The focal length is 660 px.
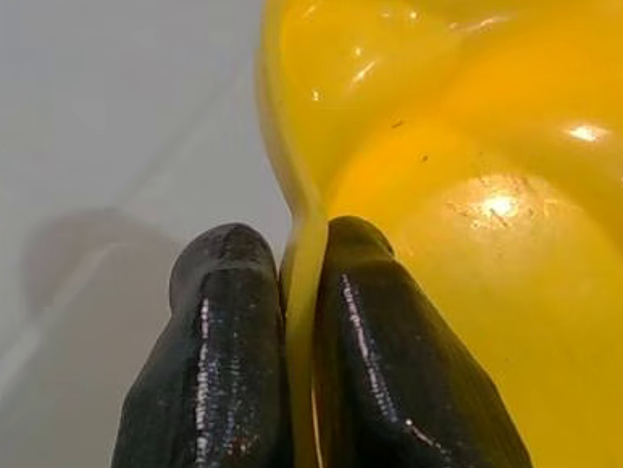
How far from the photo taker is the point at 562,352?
136 mm

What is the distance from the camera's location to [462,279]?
0.13 meters

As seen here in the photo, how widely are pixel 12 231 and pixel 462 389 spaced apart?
5.10 inches

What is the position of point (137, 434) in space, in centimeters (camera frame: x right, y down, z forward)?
(-1.6, 1.9, 6.0)

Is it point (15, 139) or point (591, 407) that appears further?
point (15, 139)

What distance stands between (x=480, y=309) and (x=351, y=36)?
0.194 ft

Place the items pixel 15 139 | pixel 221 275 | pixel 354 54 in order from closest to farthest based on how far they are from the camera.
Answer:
pixel 221 275 < pixel 354 54 < pixel 15 139

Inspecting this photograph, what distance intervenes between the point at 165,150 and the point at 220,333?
0.472 feet

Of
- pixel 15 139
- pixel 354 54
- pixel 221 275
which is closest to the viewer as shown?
pixel 221 275

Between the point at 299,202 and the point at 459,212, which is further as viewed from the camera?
the point at 459,212

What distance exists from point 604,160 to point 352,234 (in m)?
0.09

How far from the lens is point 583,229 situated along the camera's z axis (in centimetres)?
14.7

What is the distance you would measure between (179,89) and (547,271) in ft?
0.45

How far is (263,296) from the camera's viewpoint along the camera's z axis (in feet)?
0.24

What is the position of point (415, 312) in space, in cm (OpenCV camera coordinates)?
(1.1, 0.8, 7.0)

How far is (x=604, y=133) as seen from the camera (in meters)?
0.15

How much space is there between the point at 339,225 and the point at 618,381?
85 mm

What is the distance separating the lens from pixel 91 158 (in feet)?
0.60

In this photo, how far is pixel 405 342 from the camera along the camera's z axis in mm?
67

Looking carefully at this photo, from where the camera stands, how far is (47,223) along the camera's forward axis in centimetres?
16.4

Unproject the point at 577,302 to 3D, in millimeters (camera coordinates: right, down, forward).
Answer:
(55, 14, 141)

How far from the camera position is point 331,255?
3.14 inches

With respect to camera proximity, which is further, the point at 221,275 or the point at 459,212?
the point at 459,212
